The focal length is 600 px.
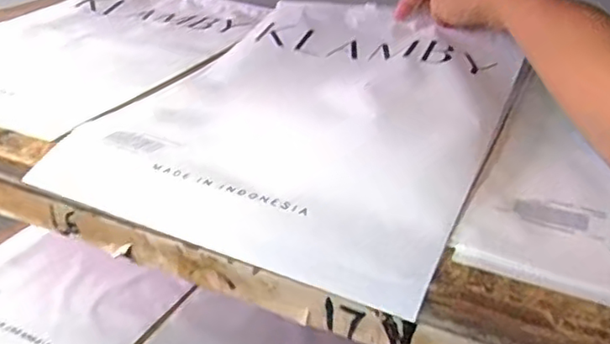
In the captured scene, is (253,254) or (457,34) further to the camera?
(457,34)

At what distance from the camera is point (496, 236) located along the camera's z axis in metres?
0.380

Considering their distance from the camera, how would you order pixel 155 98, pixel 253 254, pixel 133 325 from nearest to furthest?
pixel 253 254 → pixel 155 98 → pixel 133 325

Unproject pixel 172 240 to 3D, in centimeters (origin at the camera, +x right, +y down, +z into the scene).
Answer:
(-8.6, 4.4, 39.4)

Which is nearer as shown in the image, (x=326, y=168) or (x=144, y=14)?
(x=326, y=168)

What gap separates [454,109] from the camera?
0.499 meters

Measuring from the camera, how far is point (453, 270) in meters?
0.355

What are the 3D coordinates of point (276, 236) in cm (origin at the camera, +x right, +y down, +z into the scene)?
(-1.8, 4.0, 38.0)

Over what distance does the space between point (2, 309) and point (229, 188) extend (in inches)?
19.95

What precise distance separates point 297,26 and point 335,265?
36.8 cm

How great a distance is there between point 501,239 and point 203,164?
210 mm

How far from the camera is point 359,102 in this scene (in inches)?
20.31

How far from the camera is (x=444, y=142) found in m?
0.459

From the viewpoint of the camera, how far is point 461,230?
0.387 metres

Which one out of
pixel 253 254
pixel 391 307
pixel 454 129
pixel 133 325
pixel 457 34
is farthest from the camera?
pixel 133 325

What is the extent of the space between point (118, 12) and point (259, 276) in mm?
554

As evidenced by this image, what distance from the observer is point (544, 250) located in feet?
1.217

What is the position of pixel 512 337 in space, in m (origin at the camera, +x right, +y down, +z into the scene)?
(0.109, 0.086, 0.319)

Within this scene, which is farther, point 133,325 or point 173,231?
point 133,325

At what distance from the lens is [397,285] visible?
346 mm

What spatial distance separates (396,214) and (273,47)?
1.003 feet

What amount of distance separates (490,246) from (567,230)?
60 millimetres

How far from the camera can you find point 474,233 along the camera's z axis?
0.385 meters
